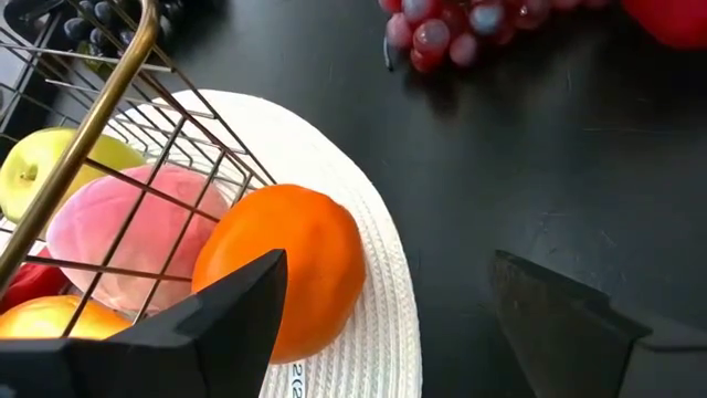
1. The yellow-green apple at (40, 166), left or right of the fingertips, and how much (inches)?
left 7.3 in
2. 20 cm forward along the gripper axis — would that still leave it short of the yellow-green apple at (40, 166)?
nope
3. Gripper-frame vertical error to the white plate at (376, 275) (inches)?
down 1.6 in
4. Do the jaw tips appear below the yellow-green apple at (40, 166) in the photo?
yep
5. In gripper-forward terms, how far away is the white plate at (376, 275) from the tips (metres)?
0.060 m
